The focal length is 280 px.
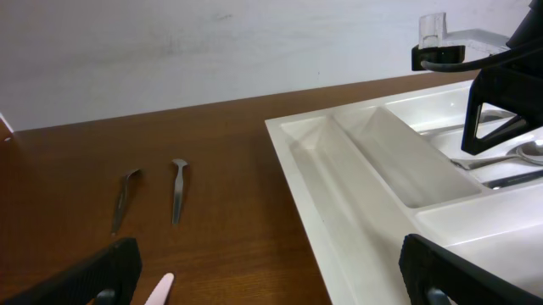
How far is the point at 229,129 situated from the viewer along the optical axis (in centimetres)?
50.5

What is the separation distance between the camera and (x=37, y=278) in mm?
290

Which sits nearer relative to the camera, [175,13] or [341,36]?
[175,13]

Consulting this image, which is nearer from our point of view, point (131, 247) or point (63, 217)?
point (131, 247)

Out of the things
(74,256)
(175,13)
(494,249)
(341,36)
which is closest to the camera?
(494,249)

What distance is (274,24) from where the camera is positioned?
53.3 centimetres

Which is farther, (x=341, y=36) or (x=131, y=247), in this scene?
(x=341, y=36)

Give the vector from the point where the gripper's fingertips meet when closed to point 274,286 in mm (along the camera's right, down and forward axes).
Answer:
(3, 90, 158)

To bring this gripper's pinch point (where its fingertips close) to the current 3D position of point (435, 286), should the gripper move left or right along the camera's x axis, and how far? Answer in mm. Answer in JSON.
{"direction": "right", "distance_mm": 47}

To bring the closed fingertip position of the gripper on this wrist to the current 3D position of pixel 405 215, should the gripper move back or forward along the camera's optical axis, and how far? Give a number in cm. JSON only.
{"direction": "forward", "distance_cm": 15.4}

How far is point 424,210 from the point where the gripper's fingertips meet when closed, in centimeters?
20.3

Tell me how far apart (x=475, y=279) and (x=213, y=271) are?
0.252 metres

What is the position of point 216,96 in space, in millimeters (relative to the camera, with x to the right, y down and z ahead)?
(-122, -124, 603)

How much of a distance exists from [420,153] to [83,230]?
0.426m

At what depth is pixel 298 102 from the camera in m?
0.557

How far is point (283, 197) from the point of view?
34.6 centimetres

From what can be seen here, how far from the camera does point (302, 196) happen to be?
0.922 feet

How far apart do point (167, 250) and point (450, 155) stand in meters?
0.361

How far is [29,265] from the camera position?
0.999 ft

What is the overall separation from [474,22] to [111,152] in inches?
29.64

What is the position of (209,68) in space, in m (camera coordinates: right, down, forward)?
(-0.131, -0.176, 0.569)

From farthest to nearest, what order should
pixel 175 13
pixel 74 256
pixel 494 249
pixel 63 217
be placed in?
pixel 175 13
pixel 63 217
pixel 74 256
pixel 494 249

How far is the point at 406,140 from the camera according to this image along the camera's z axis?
1.166ft

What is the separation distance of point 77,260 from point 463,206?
40.0cm

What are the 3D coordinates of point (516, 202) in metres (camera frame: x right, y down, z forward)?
(0.230, 0.047, 0.257)

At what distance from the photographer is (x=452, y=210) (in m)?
0.247

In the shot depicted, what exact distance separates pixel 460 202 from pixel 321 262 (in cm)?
14.1
